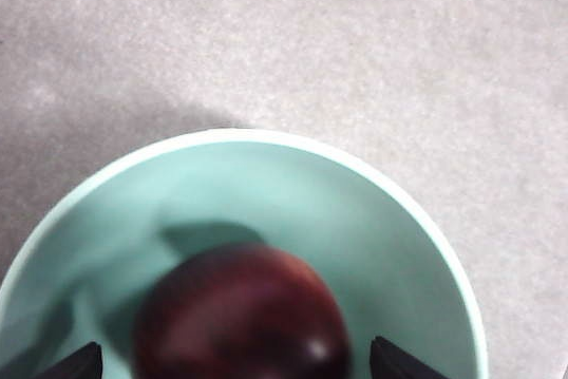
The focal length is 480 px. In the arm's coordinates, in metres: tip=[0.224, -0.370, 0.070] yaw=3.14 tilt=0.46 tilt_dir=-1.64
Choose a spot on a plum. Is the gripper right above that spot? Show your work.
Plum: pixel (241, 358)
Where the gripper would land: (241, 353)
Gap right in the picture ≈ 0.000 m
Gap up in the picture ≈ 0.001 m
Picture right, in the arm's axes = (cos(yaw), sin(yaw)) = (cos(3.14), sin(3.14)) = (-1.000, 0.002)
Picture up, in the arm's axes = (-sin(yaw), cos(yaw)) = (-0.002, -1.000)
Move = gap right · picture right + gap up · picture up = 0.000 · (-1.000, 0.002) + 0.001 · (-0.002, -1.000) = (0.000, -0.001) m
New position = tip + move = (0.224, -0.370) + (0.000, -0.001) = (0.224, -0.371) m
Distance to move = √(0.000² + (-0.001)²) = 0.001 m
Lined up (within 0.02 m)? 0.001 < 0.02, so yes
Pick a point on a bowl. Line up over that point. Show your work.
Bowl: pixel (389, 259)
Where the gripper would land: (241, 353)
Gap right in the picture ≈ 0.044 m
Gap up in the picture ≈ 0.025 m
Picture right, in the arm's axes = (cos(yaw), sin(yaw)) = (cos(3.14), sin(3.14)) = (-1.000, 0.002)
Picture up, in the arm's axes = (-sin(yaw), cos(yaw)) = (-0.002, -1.000)
Move = gap right · picture right + gap up · picture up = 0.044 · (-1.000, 0.002) + 0.025 · (-0.002, -1.000) = (-0.044, -0.025) m
New position = tip + move = (0.224, -0.370) + (-0.044, -0.025) = (0.180, -0.395) m
Distance to move = √((-0.044)² + (-0.025)²) = 0.051 m
Lined up before the move (within 0.02 m)? 0.051 ≥ 0.02, so no
